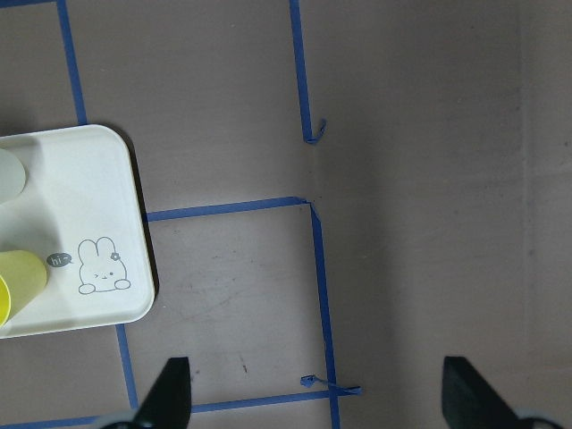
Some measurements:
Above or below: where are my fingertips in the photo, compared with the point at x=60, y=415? The fingertips appear above the point at x=60, y=415 in the photo.
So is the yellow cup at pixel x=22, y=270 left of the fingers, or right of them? Left, that's it.
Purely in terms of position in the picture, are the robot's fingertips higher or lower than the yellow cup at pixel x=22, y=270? In the picture, the robot's fingertips appear lower than the yellow cup at pixel x=22, y=270.
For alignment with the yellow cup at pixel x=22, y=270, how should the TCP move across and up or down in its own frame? It's 28.8 centimetres left and 2.8 centimetres down in the gripper's frame.
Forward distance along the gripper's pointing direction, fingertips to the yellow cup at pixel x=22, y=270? Roughly 26.2 centimetres ahead of the tips.
